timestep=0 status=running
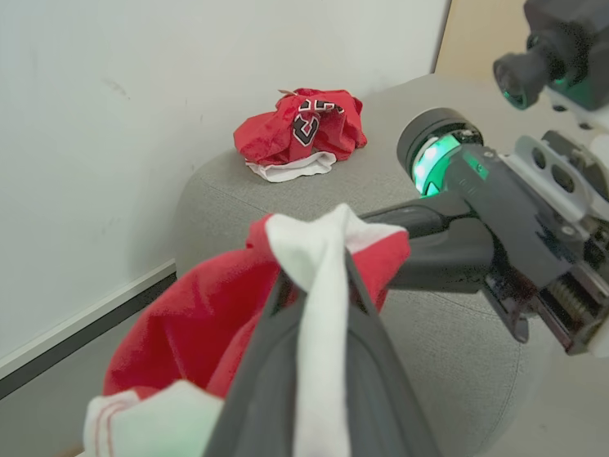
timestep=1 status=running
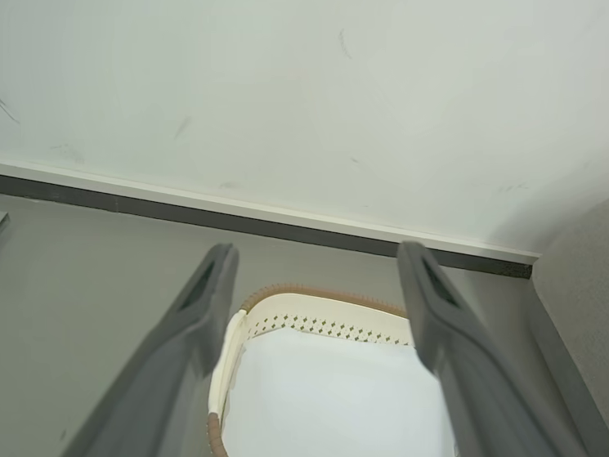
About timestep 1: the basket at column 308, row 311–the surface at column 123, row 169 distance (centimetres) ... 40.6
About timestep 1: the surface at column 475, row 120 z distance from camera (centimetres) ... 62.5
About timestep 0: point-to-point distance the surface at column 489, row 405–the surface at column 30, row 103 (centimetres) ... 67.6
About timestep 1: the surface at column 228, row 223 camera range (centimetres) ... 74.8
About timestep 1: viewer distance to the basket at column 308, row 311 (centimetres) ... 51.9
